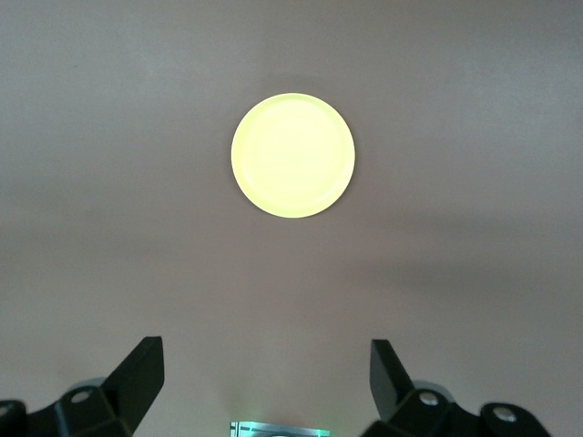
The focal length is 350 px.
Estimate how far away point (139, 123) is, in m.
0.544
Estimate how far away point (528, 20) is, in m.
0.485
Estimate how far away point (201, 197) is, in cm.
57.0
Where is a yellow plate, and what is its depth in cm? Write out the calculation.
Position in the image: (292, 152)
Endpoints: (293, 93), (293, 217)
Span in the image = 217 - 93 = 124 px
Physical span ~ 18.6 cm
Depth = focal length * physical span / span in the image = 350 * 18.6 / 124 = 52.5 cm
